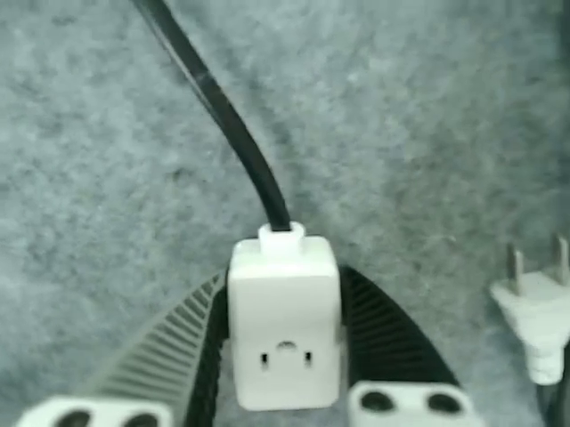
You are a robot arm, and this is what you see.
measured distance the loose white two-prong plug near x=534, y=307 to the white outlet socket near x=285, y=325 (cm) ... 7.4
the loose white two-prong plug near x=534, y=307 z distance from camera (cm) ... 11.8
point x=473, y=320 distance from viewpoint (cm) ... 13.3
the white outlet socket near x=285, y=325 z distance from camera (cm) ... 10.2
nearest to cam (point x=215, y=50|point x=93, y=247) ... point x=215, y=50
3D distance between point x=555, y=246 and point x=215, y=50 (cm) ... 11.3
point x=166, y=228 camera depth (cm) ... 11.3
